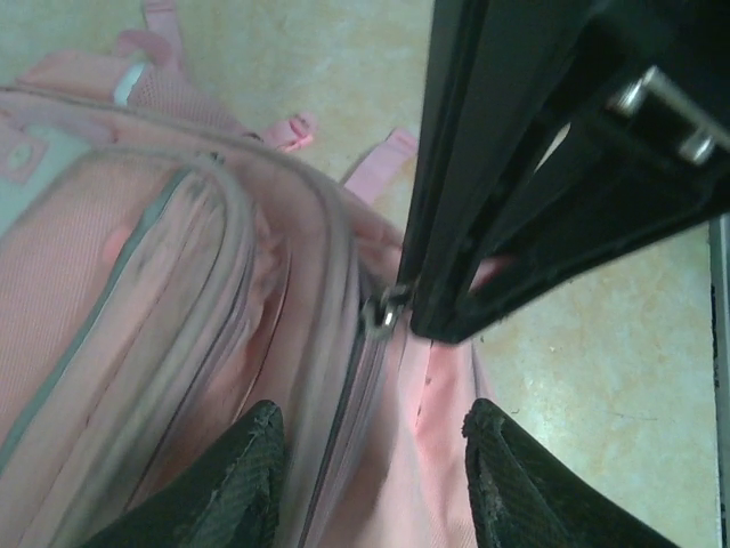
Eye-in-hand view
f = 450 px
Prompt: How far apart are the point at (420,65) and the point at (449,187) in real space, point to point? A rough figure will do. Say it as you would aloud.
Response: thirty-six centimetres

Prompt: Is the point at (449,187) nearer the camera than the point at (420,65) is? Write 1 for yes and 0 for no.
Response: 1

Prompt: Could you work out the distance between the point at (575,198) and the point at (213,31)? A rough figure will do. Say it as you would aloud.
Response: forty centimetres

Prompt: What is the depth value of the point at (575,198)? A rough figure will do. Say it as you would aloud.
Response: nine centimetres

